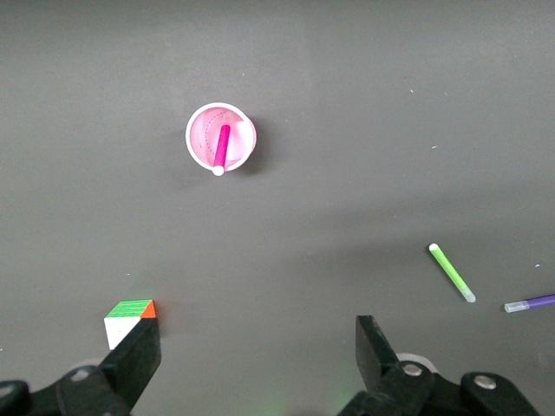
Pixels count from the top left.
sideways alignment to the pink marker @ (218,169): 2.8 inches to the left.
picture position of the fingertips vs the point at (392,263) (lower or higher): Lower.
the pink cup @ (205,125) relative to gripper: 4.0 inches to the left, then 6.3 inches up, then 13.8 inches forward.
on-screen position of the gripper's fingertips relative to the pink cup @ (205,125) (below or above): Below.
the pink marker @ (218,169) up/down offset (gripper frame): 3.7 inches up.
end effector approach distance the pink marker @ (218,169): 11.2 inches.
